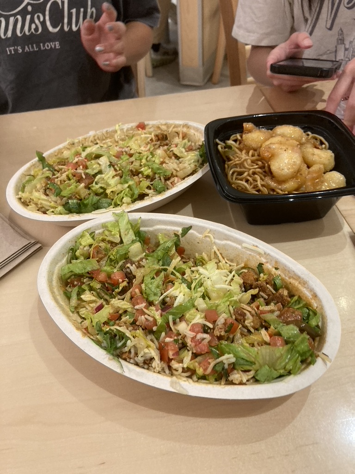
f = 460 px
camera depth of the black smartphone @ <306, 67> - 82.4 cm
